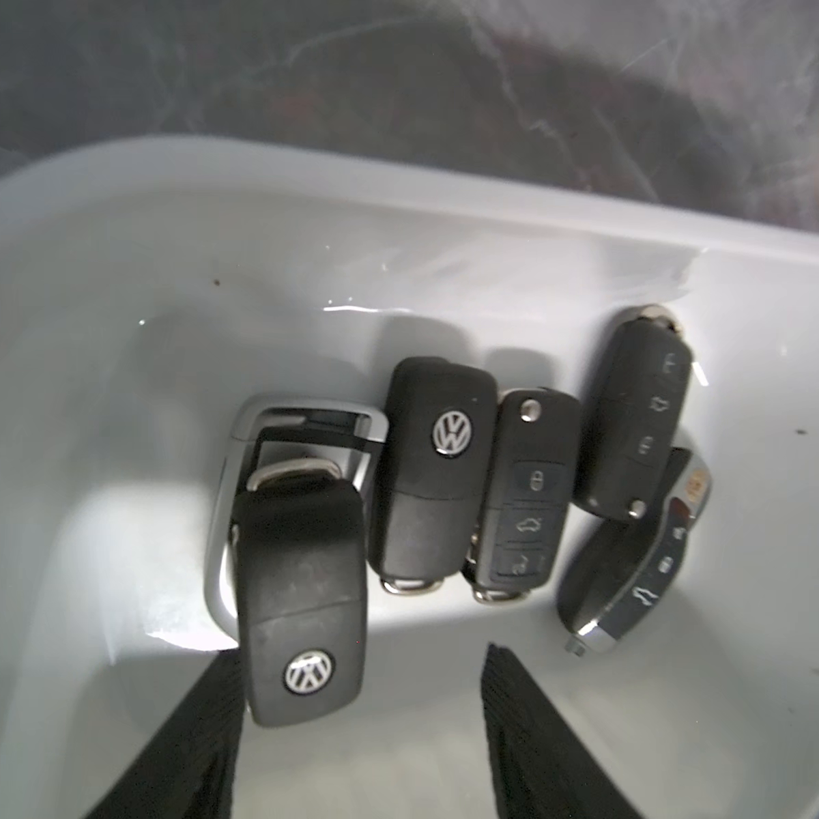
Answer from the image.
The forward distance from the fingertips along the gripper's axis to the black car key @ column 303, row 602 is 1.7 cm.
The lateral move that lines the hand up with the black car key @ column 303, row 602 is 1.7 cm to the left.
